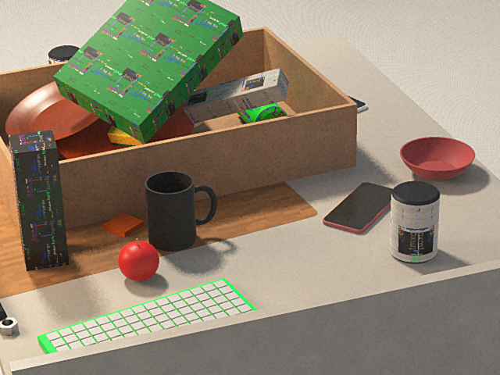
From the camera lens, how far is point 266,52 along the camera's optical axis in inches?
104.05

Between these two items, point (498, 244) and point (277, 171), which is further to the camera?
point (277, 171)

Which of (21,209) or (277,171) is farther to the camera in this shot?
(277,171)

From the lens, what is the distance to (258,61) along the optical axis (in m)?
2.660

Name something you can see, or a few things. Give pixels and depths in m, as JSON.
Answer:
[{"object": "mug", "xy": [174, 210], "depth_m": 2.096}, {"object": "tile", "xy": [123, 225], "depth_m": 2.188}]

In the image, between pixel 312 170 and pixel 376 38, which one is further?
pixel 376 38

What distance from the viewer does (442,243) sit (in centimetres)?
213.5

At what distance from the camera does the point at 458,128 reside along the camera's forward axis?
13.078 feet

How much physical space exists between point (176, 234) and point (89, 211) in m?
0.174

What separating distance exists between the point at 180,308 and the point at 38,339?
0.682 feet

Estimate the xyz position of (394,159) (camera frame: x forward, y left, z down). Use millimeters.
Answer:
(2392, -257, -49)

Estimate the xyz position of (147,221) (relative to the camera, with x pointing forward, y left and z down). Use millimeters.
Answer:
(2141, 163, 54)

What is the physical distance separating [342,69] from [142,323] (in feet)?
3.249

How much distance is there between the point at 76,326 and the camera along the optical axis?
6.306 feet

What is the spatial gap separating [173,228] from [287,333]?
421mm

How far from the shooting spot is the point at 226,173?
2.274 m

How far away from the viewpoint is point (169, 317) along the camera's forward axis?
1.939 m

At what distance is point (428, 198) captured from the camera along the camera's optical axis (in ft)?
6.691
